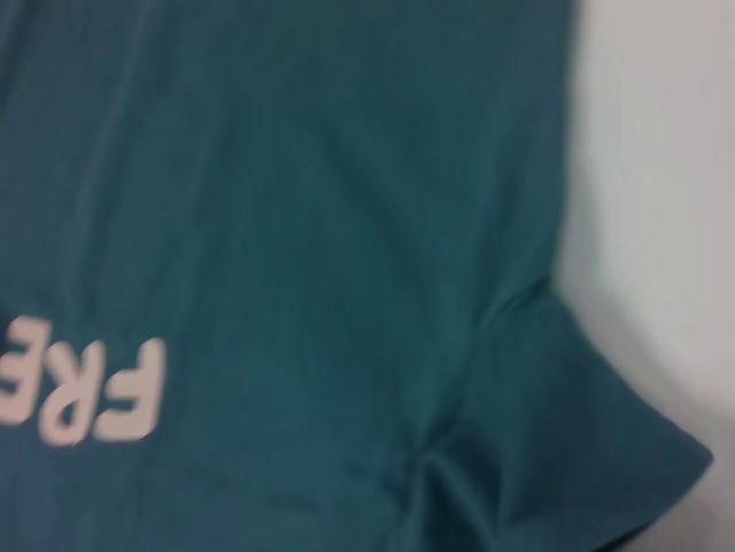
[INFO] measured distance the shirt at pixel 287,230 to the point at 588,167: 14 centimetres
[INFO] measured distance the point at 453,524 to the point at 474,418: 4 centimetres
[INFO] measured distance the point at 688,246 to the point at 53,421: 30 centimetres
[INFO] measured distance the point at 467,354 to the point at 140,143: 22 centimetres
